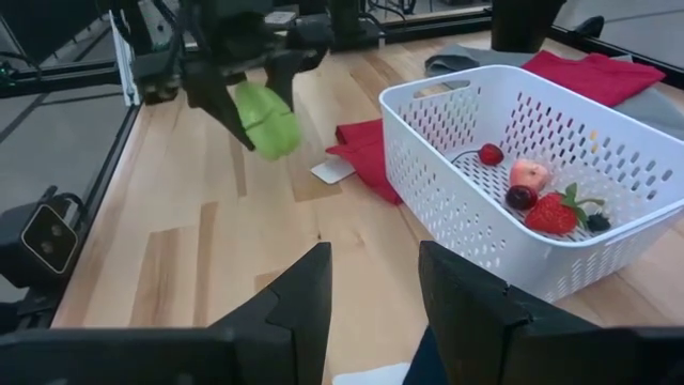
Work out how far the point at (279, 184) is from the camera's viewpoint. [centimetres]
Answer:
Close to 34.9 cm.
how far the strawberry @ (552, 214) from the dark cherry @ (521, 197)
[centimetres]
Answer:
Roughly 2.9 cm in a straight line.
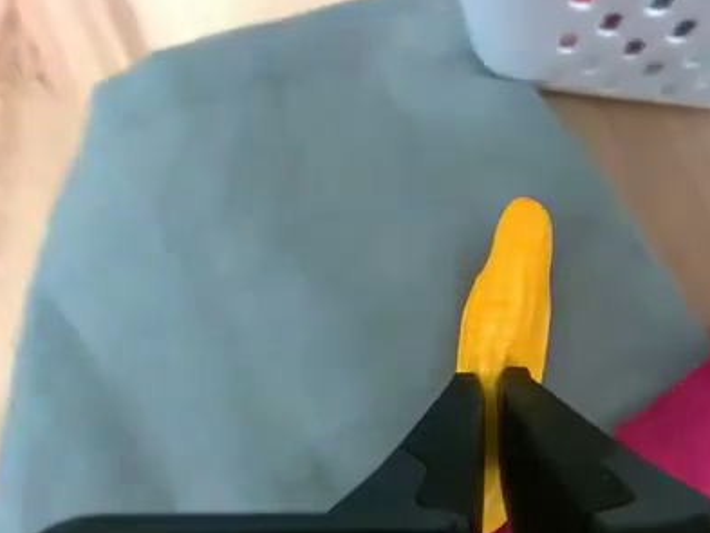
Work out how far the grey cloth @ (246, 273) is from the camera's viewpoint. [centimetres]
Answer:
Close to 13.2 cm.
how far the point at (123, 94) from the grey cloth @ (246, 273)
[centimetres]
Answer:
Roughly 5.4 cm in a straight line.
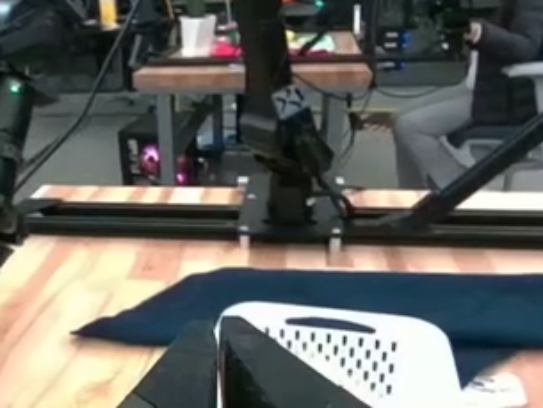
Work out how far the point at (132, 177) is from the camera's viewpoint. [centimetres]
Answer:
Close to 254.1 cm.
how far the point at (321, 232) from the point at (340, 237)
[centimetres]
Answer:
Roughly 2.3 cm in a straight line.
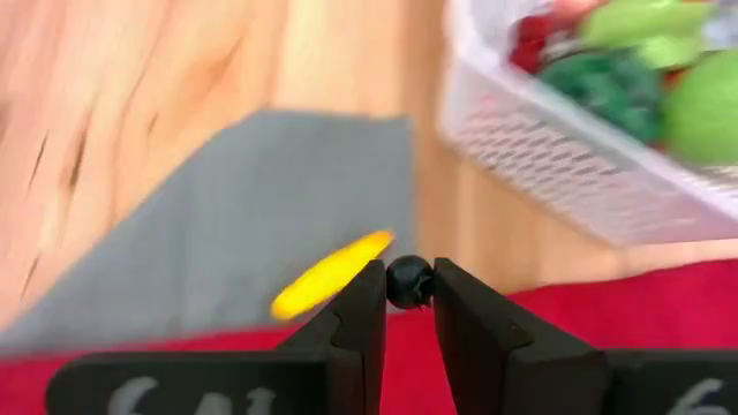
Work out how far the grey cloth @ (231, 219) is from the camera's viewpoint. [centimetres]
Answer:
Close to 19.3 cm.
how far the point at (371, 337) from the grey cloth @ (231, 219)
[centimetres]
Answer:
Roughly 14.9 cm in a straight line.
